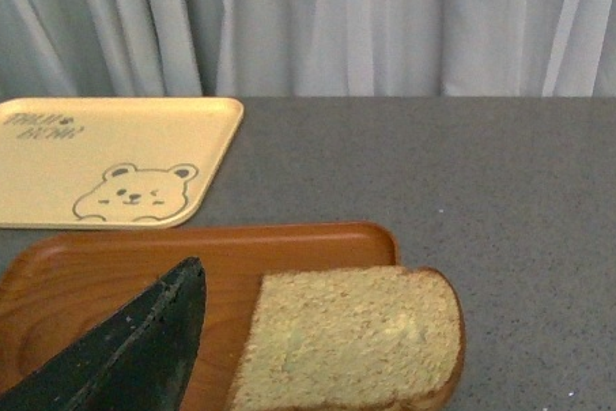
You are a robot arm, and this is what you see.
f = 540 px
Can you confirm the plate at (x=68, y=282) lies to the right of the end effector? Nope.
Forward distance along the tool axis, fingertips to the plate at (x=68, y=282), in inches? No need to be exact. 9
